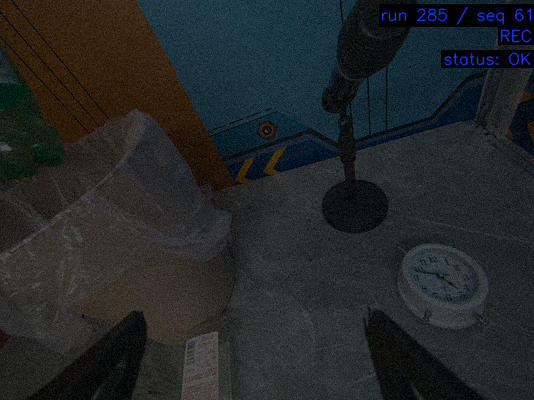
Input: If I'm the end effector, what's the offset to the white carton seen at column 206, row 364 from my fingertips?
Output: About 6.2 centimetres to the left, 23.9 centimetres down and 11.2 centimetres forward.
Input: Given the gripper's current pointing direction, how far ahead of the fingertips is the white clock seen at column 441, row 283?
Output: 13.1 centimetres from the fingertips.
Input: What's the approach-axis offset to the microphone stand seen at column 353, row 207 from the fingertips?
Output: Roughly 29.0 centimetres.
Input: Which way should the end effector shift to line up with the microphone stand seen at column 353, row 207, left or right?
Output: Right for the microphone stand seen at column 353, row 207.
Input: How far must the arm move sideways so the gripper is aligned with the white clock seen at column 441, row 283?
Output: Close to 22.7 centimetres to the right.
